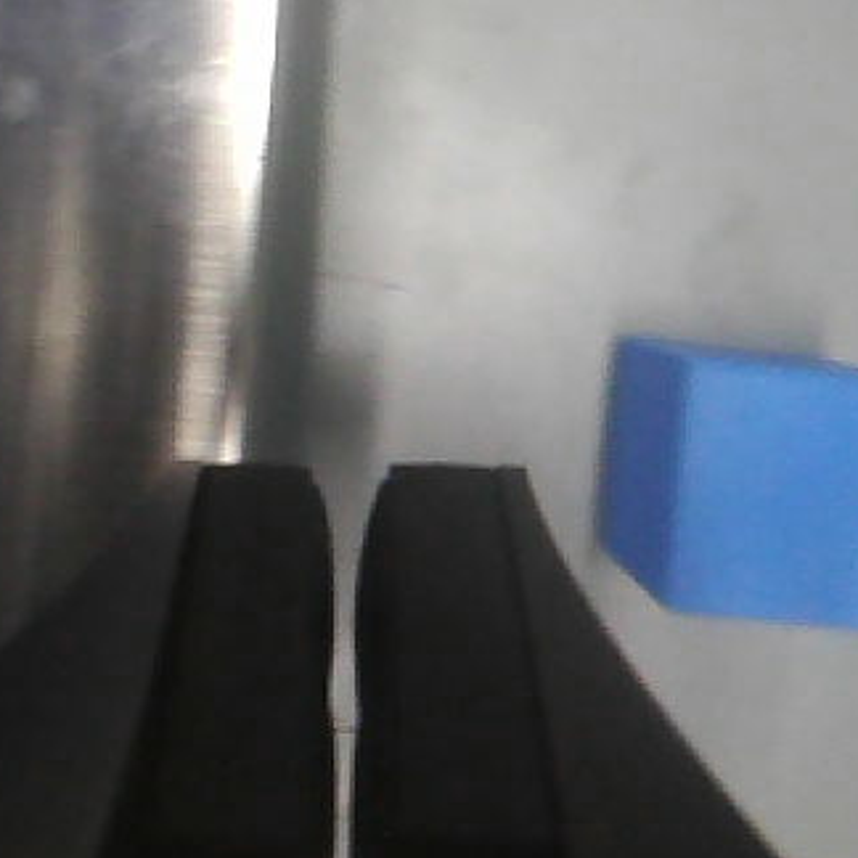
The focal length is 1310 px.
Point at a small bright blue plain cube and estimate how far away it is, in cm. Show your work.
Position in the image: (769, 475)
Edges: (751, 616), (779, 355)
Span in pixels = √((779 - 751)² + (616 - 355)²) = 262 px
Physical span ≈ 3.4 cm
Distance = focal length × physical span / span in pixels = 1310 × 3.4 / 262 = 17.0 cm
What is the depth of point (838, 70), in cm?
20.7
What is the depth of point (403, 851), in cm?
6.9
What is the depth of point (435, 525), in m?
0.101
